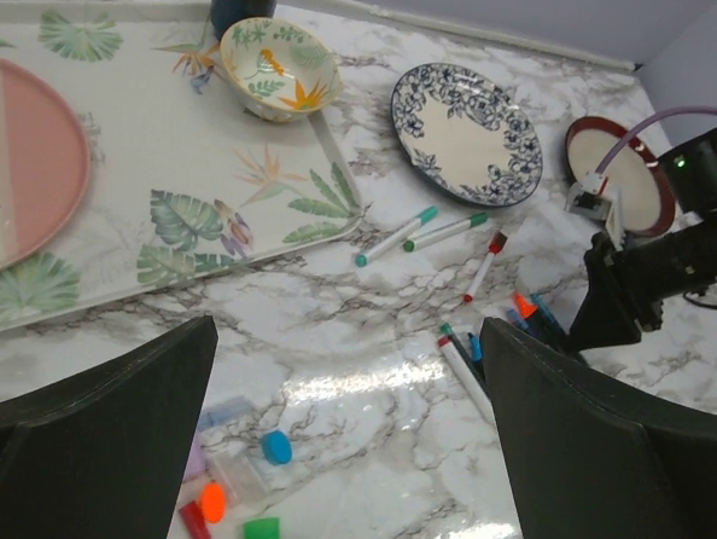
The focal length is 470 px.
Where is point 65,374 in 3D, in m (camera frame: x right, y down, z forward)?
(-0.219, 0.078, 0.356)

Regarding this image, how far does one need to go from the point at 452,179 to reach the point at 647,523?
521 millimetres

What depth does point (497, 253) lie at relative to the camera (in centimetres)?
54.8

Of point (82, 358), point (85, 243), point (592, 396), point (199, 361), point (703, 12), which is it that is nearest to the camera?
point (592, 396)

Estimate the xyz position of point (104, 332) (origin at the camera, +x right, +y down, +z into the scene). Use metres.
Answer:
(-0.201, 0.050, 0.376)

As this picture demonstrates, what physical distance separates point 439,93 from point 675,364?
0.46 meters

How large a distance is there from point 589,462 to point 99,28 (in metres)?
0.57

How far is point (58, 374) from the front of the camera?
0.35 metres

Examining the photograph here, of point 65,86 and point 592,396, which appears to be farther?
point 65,86

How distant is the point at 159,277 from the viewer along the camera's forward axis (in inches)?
15.81

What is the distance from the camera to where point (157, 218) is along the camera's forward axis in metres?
0.42

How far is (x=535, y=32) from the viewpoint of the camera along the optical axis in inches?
29.98

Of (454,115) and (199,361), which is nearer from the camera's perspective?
(199,361)

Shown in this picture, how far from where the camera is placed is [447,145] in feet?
1.91

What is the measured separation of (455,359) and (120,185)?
0.35 m

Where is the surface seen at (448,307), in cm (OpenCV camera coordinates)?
(9.5, 4.0, 50.0)

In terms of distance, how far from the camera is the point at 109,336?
37.6 cm

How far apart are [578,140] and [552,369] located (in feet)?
2.25

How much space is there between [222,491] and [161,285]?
16.9cm

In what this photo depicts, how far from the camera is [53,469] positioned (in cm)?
7.4

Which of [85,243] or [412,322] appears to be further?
[412,322]

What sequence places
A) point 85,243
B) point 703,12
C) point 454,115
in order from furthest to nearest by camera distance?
point 703,12
point 454,115
point 85,243

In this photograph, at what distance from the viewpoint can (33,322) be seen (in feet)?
1.15
